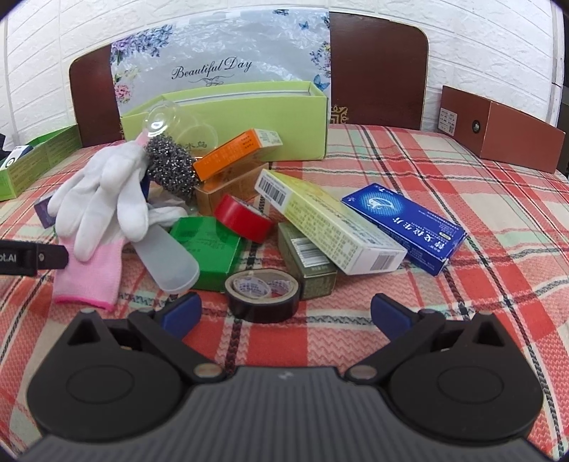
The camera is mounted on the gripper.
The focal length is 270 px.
Input: A scanner reads this picture one horizontal line at a time, beginning with the bottom line. Which of the shared white glove or the black tape roll does it reach first?
Output: the black tape roll
Input: If a cloth were dragged sideways across the view toward the right, which would be the final one it met, the black tape roll or the shared white glove?
Output: the black tape roll
Input: Which side should I shove the shared white glove from, left or right, so it slides out of the frame across the more distant side edge?
Output: left
Input: In standard image coordinates, where y grows downward, which of the shared white glove or the black tape roll has the larger y value?
Output: the black tape roll
